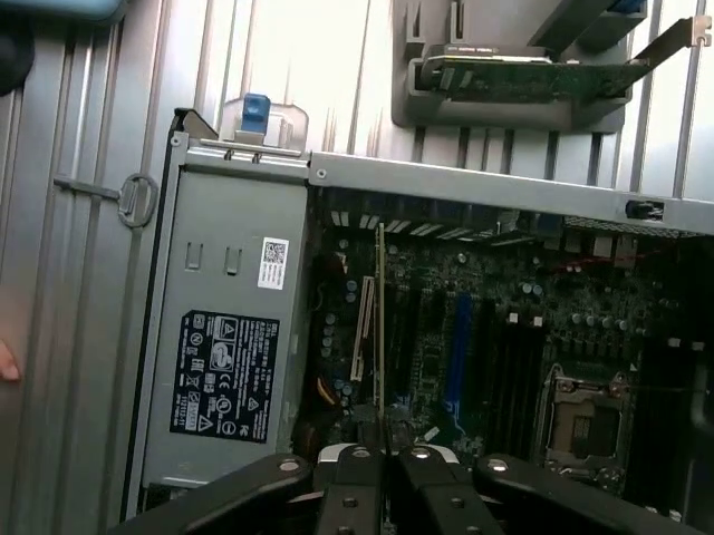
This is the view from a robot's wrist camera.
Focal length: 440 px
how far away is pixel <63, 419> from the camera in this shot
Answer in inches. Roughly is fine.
15 in.
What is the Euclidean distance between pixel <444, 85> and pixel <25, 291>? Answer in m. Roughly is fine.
0.40 m.
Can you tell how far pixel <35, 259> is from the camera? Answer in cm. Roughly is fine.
38 cm.
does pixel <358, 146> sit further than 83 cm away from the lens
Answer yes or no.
No.
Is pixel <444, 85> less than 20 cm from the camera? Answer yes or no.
No.
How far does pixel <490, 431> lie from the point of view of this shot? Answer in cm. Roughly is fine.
37 cm.
